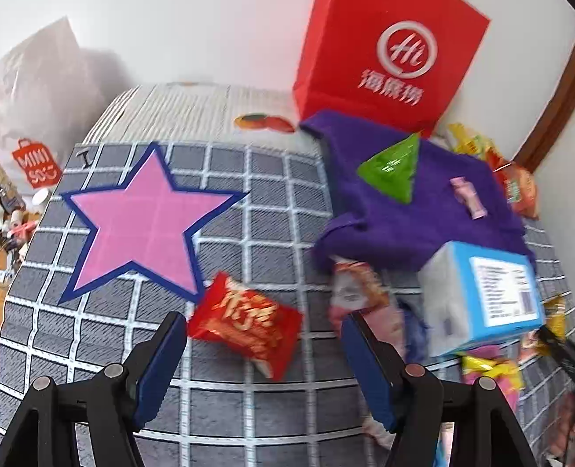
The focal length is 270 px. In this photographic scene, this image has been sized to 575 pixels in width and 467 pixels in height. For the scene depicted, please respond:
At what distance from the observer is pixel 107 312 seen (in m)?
0.16

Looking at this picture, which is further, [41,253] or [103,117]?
[103,117]

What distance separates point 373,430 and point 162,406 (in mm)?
140

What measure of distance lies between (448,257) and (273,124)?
27.0 centimetres

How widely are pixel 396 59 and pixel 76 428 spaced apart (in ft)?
1.60

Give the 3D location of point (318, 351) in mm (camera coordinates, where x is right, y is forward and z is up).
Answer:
(24, 183, -85)

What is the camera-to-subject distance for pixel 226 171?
0.870 feet

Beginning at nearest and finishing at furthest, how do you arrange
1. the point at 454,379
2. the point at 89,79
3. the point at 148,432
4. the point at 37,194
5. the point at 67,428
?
the point at 67,428
the point at 148,432
the point at 454,379
the point at 89,79
the point at 37,194

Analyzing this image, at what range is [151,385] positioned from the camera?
66 mm

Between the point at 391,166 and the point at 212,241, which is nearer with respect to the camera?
the point at 212,241

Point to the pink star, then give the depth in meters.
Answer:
(147, 222), 0.212 meters

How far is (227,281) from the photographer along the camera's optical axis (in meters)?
0.19

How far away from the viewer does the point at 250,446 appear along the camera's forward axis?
0.13 metres

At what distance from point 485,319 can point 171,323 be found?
21.9cm

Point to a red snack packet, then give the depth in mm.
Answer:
[246,328], 163 mm

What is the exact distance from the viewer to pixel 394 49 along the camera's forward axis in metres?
0.27

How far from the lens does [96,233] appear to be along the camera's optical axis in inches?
7.59

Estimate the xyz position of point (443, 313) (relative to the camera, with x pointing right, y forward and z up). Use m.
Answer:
(0.135, 0.198, -0.066)

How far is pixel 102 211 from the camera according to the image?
20.6 cm
